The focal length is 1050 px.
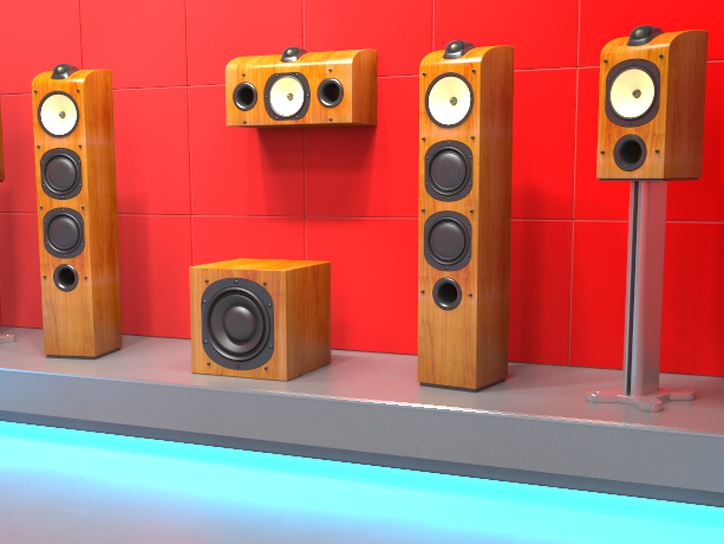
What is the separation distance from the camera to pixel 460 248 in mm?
3174

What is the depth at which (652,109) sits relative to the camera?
290cm

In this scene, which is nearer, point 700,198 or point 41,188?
point 700,198

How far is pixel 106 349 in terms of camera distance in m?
3.84

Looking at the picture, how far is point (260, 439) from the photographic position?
3209mm

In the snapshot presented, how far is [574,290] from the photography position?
3592 mm

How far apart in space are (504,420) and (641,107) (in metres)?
0.93

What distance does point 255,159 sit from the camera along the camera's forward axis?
13.2 feet

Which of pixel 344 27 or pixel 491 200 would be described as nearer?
pixel 491 200

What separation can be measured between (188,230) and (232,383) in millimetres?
1025

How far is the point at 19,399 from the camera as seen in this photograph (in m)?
3.57

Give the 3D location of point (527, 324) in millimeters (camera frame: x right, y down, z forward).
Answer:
(574, 184, 3666)

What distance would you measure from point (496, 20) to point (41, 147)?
1643 mm

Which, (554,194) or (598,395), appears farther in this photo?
(554,194)

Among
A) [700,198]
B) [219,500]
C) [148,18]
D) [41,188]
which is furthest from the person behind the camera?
[148,18]

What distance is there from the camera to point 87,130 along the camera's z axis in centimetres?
368

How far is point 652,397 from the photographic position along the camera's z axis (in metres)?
3.02

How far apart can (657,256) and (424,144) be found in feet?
2.48

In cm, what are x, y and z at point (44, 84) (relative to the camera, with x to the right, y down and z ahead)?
(-112, -66, 368)

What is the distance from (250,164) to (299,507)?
1.59 metres

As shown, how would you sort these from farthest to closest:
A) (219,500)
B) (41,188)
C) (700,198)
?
(41,188), (700,198), (219,500)

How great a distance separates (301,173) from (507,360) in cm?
111

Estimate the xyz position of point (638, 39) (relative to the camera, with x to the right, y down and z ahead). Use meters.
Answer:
(0.75, -0.63, 2.93)
